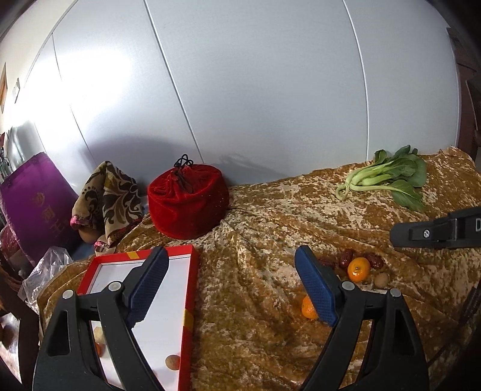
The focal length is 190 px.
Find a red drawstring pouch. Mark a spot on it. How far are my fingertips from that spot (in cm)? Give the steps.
Where the fingertips would meet: at (231, 245), depth: about 13.1 cm
Red drawstring pouch: at (189, 197), depth: about 30.9 cm
Forward = object depth - fingertip depth = 30.9 - 13.1 = 17.8 cm
Right of the fingertips: about -7.1 cm
Down from the fingertips: about -3.5 cm
Straight-line distance = sqrt(forward^2 + right^2 + down^2) = sqrt(17.8^2 + (-7.1)^2 + (-3.5)^2) = 19.5 cm
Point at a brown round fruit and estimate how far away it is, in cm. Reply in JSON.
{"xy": [346, 255], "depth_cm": 21.1}
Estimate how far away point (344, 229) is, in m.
0.246
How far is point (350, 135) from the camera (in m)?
0.319
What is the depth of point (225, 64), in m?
0.284
